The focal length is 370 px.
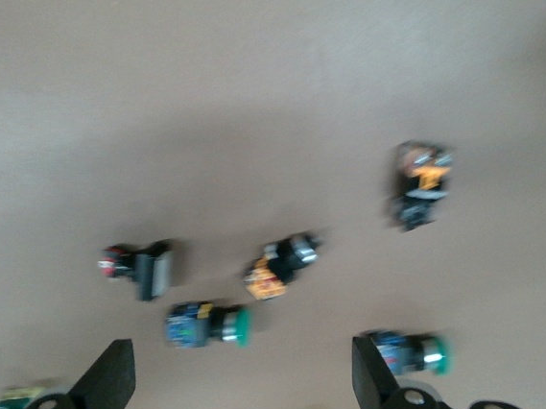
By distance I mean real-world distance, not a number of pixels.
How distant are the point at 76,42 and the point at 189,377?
1.150ft

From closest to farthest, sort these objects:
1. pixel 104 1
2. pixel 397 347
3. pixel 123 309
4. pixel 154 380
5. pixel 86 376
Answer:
pixel 86 376 < pixel 104 1 < pixel 397 347 < pixel 123 309 < pixel 154 380

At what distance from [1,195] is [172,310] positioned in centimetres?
19.9

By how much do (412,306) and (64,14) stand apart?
415mm

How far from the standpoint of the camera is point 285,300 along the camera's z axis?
376 mm

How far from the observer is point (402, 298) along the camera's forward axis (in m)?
0.373

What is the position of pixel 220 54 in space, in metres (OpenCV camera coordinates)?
(-0.044, -0.126, 0.312)

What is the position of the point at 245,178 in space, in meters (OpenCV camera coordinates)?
(-0.026, -0.024, 0.341)

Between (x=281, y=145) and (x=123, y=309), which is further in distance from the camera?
(x=123, y=309)

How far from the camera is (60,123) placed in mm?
330

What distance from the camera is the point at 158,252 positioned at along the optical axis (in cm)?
34.3

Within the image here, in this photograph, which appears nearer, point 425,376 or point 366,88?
point 366,88

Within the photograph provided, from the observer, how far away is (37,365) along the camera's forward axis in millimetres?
405

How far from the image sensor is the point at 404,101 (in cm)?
32.0

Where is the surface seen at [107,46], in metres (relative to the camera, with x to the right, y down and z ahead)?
(-0.140, -0.134, 0.312)

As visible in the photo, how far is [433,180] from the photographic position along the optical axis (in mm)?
304

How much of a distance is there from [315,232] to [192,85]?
6.81 inches

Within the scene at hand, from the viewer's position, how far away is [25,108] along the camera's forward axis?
0.327 meters

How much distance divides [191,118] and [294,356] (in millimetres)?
266

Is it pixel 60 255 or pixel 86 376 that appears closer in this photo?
pixel 86 376

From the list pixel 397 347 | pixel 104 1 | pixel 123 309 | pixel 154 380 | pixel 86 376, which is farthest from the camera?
pixel 154 380

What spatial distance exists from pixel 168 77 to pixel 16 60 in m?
0.132

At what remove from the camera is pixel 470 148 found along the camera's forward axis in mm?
330
